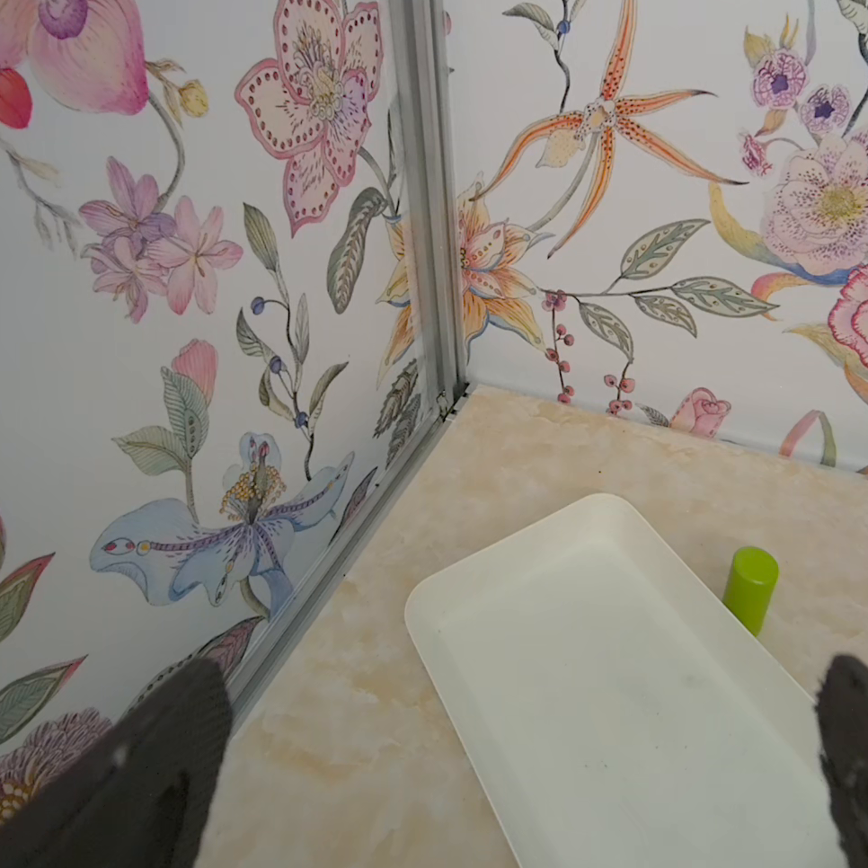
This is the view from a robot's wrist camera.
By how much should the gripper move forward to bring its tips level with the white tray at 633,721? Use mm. Still 179 millimeters.
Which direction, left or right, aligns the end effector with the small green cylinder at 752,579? Right, I think.
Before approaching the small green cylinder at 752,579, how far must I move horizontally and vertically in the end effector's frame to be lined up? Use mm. Move 150 millimeters right and 218 millimeters down.
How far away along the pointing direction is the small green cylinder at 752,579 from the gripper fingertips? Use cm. Approximately 23.0 centimeters.
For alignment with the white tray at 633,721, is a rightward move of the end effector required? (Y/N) Y
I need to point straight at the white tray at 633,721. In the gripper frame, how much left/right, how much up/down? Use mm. You'd move 68 millimeters right and 280 millimeters down.
